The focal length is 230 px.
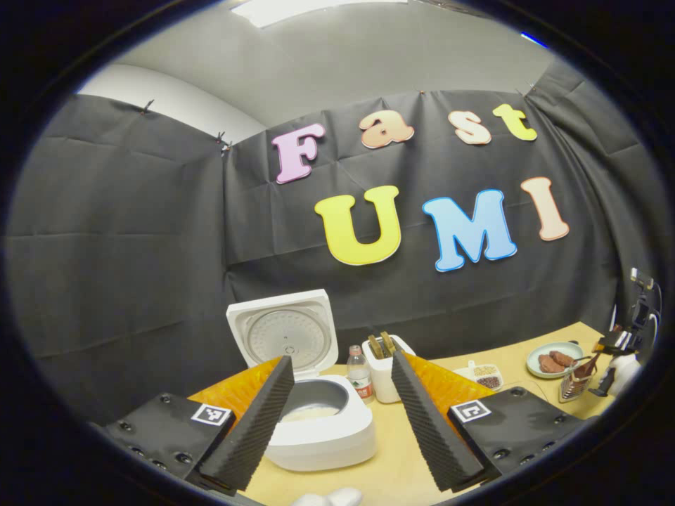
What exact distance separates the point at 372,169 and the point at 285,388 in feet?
3.144

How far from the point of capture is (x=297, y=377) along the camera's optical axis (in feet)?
1.769

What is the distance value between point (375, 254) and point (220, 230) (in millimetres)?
797

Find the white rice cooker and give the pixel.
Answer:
(324, 438)

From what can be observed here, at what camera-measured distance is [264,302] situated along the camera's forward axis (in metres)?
0.492

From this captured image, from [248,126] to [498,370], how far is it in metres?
3.165

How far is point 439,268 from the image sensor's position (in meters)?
0.811

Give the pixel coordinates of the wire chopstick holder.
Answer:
(572, 386)

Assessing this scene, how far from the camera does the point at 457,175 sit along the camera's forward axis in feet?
2.597

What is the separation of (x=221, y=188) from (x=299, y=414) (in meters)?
1.264

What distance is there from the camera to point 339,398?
47.2 centimetres

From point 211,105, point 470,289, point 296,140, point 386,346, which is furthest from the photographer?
point 211,105

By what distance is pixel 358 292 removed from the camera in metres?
0.896

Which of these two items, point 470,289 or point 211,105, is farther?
point 211,105

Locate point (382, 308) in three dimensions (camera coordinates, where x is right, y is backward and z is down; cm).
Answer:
(18.0, -86.9, 25.3)

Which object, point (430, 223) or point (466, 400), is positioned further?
point (430, 223)

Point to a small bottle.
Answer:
[357,374]

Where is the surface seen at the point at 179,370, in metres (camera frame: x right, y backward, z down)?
(-0.632, -0.612, 0.530)

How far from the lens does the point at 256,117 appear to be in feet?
7.391

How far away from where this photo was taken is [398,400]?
1.683 feet
